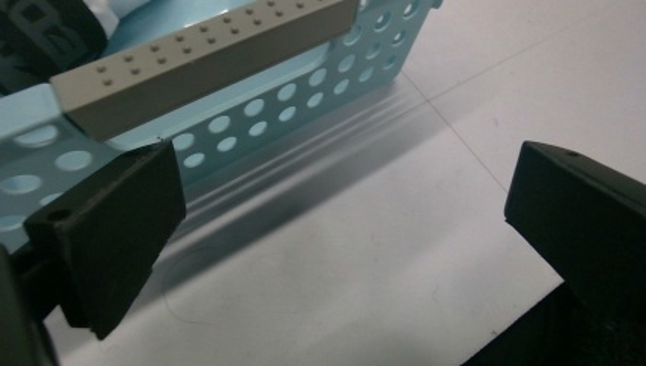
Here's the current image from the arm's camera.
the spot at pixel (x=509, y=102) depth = 18.5cm
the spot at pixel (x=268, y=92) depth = 12.4cm
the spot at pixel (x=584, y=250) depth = 6.9cm
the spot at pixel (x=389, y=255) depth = 14.7cm
